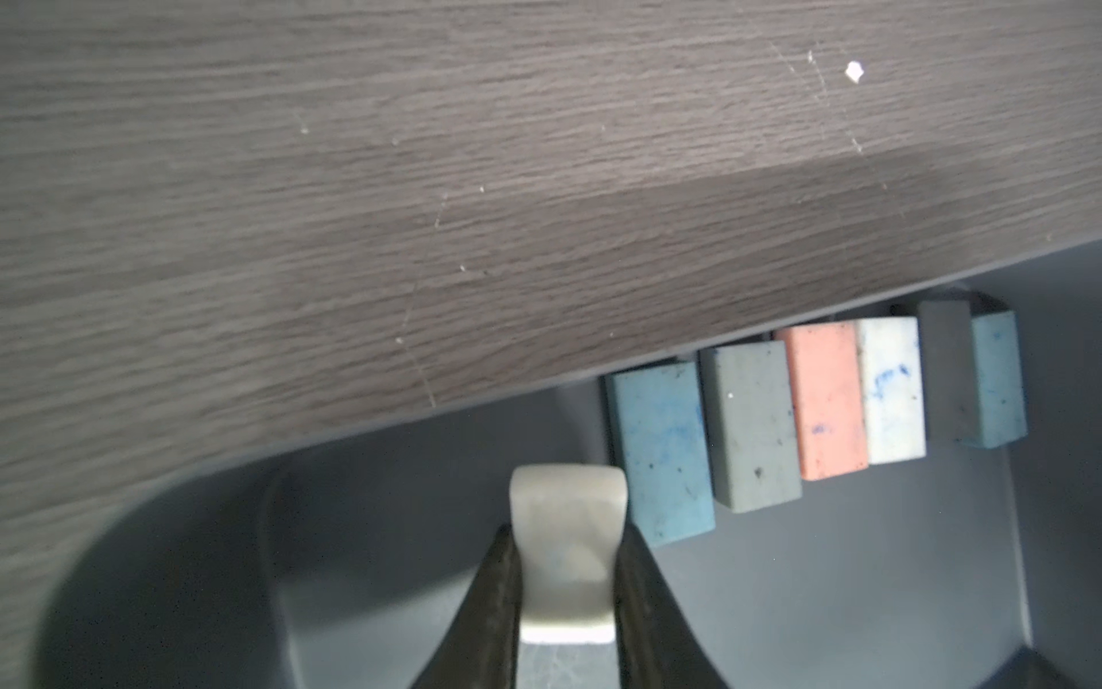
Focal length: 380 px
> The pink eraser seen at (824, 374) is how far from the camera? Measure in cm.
11.8
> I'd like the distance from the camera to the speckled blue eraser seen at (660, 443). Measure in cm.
10.4
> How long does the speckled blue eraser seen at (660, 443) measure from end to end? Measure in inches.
1.8
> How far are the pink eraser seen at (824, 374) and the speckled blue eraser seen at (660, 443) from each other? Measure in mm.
58
